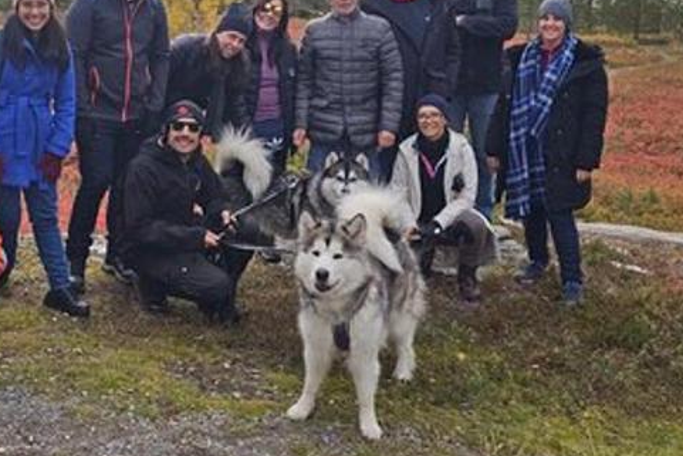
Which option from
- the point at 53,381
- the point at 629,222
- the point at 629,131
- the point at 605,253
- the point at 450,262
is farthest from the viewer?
the point at 629,131

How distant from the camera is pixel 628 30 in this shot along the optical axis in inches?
1965

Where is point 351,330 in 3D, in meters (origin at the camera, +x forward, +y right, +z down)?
(5.16, 0.03, 0.53)

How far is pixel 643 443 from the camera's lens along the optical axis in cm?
581

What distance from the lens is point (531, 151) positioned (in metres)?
7.48

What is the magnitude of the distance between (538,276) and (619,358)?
4.32 ft

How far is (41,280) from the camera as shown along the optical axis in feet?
23.1

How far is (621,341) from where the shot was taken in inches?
287

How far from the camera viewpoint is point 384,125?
7.11 m

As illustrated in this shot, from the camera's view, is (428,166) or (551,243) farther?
(551,243)

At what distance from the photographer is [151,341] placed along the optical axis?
20.2 ft

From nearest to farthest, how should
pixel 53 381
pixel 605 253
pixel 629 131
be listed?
pixel 53 381
pixel 605 253
pixel 629 131

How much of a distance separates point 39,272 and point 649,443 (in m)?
4.40

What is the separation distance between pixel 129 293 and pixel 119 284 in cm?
21

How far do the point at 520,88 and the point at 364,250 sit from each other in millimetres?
2860

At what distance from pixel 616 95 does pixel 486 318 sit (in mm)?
25559

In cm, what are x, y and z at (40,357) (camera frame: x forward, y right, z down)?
(556, -180, 78)

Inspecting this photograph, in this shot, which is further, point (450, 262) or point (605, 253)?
point (605, 253)

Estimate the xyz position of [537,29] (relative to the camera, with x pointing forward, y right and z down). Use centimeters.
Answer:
(742, 146, -152)

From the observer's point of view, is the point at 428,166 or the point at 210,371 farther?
the point at 428,166

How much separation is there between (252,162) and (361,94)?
956mm

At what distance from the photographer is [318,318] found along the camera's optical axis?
205 inches

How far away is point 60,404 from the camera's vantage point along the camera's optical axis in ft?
16.4
